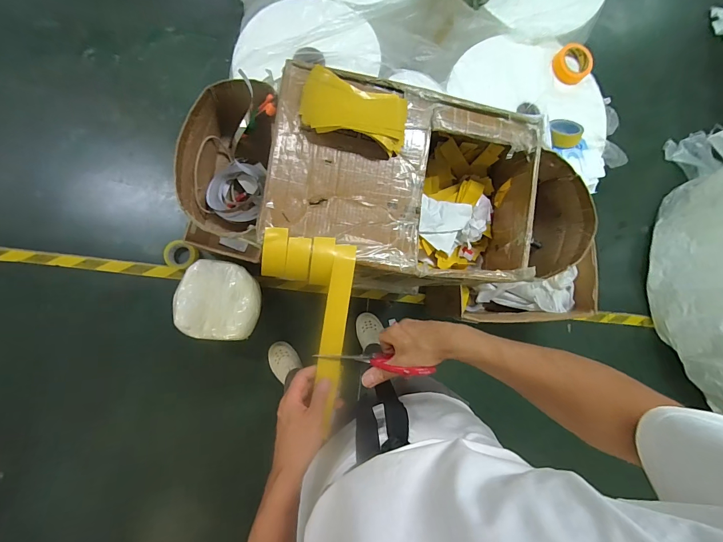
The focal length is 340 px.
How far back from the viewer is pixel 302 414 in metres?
0.48

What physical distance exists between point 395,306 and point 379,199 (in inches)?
35.21

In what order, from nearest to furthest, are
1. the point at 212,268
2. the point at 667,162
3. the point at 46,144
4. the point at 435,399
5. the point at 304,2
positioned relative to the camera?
1. the point at 435,399
2. the point at 304,2
3. the point at 212,268
4. the point at 46,144
5. the point at 667,162

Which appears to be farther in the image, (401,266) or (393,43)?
(393,43)

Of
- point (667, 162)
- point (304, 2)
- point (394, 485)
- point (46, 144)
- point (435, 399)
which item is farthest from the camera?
point (667, 162)

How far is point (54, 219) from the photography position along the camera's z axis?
4.153ft

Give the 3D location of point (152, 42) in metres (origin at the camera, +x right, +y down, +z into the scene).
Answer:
(-0.839, -0.918, 1.377)

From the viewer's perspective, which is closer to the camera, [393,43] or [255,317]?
[393,43]

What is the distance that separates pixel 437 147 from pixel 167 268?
1096 mm

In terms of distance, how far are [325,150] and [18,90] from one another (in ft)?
4.97

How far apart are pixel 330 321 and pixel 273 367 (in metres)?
0.85

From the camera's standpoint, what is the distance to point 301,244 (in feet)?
1.74

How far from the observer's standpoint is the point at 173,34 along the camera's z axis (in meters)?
1.39

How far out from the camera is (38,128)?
128.3 cm

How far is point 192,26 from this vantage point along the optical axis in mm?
1398

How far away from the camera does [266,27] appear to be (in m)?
0.90

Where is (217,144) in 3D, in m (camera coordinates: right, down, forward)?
(-0.283, -0.248, 0.672)

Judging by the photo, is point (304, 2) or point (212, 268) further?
point (212, 268)

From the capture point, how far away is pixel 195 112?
561 millimetres

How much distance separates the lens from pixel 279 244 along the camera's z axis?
0.52 m

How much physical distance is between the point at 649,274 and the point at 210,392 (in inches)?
76.22

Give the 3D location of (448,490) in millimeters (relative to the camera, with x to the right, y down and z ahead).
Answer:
(73, 184, 288)

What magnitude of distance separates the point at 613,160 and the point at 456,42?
0.94 metres
